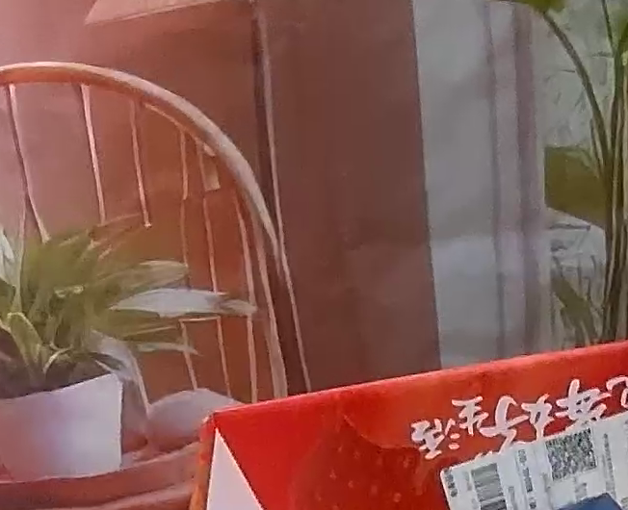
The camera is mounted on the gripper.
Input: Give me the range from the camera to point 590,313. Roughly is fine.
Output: 53 cm
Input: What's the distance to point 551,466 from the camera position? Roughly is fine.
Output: 31 cm
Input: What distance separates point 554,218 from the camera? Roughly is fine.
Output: 51 cm
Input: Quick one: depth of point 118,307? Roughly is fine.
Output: 52 cm
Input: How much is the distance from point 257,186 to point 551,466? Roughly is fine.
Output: 28 cm
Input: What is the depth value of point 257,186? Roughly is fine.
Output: 50 cm
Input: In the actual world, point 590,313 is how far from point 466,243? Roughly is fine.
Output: 12 cm
